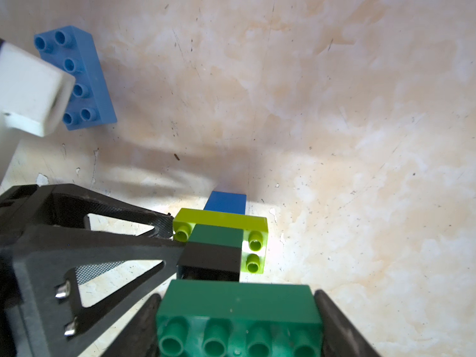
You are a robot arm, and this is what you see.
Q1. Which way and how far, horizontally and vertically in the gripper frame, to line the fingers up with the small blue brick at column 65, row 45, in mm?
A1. 120 millimeters to the left and 102 millimeters up

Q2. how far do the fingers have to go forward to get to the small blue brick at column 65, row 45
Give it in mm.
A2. roughly 109 millimeters

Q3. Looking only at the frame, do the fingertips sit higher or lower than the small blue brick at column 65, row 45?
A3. lower

